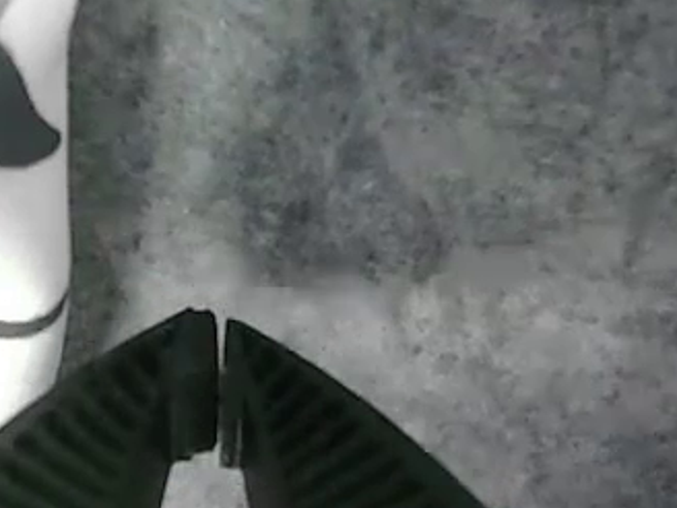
how far away is pixel <256, 422> from the camera in this shot
1) 5.4 cm
2) 10.9 cm
3) 7.7 cm
4) 3.8 cm
2
camera distance: pixel <459, 405> less than pixel <310, 9>?
1) Yes
2) No
2
Say how far pixel <459, 405> is from pixel <415, 60>.
1) 10.5 cm
2) 5.5 cm
2
Is pixel <607, 213> at less than 5 cm from the camera?
1) No
2) Yes
1
What's the distance between pixel <614, 300> and pixel <310, 9>?
1) 6.0 cm
2) 3.3 cm
3) 10.8 cm
4) 19.6 cm
1
camera to pixel <415, 60> distance pls
1) 24.7 cm
2) 11.7 cm
2
Give me the range from the camera to pixel <614, 300>.
1) 24.3 cm
2) 78.7 cm
3) 13.5 cm
4) 43.7 cm
3
